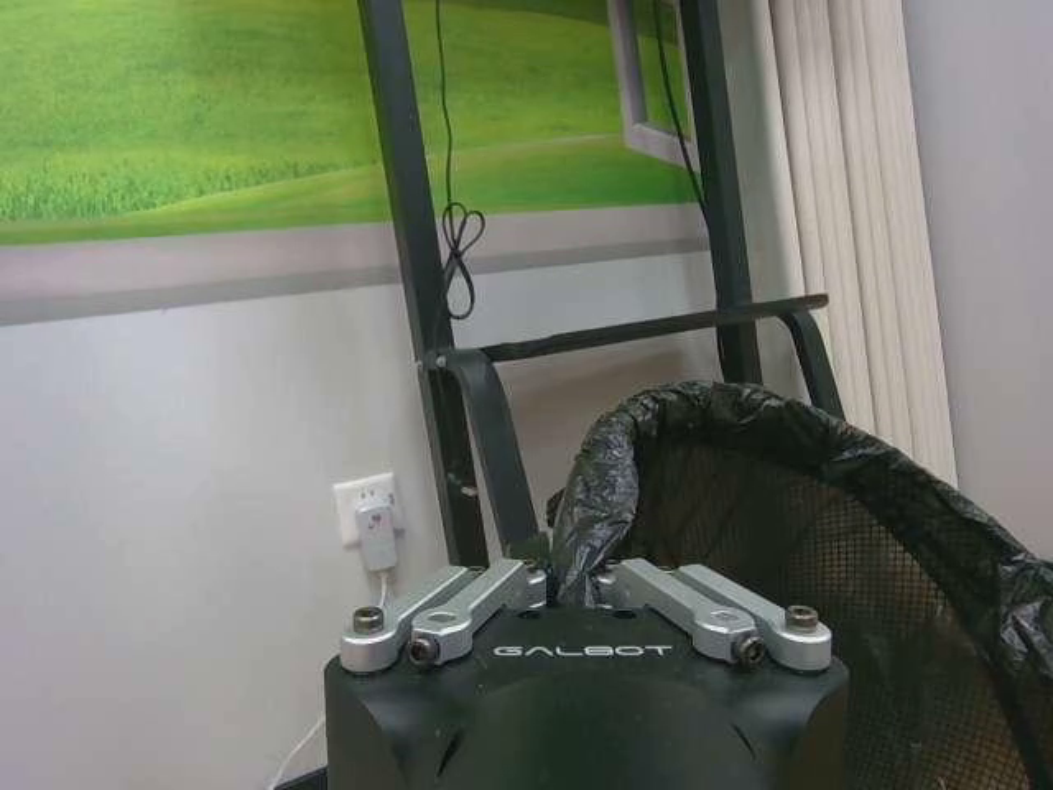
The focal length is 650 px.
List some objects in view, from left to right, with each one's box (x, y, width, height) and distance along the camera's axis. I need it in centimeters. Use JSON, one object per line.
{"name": "green landscape picture", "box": [0, 0, 691, 244], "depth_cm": 75.1}
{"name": "white wall socket", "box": [332, 472, 73, 78], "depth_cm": 89.2}
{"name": "white power plug", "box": [355, 502, 43, 71], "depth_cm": 86.4}
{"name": "black metal rack", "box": [359, 0, 483, 566], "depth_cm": 78.8}
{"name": "black cable", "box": [434, 0, 51, 321], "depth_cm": 86.9}
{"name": "black mesh trash can", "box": [553, 383, 500, 407], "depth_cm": 27.3}
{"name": "beige curtain", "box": [724, 0, 232, 482], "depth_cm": 108.7}

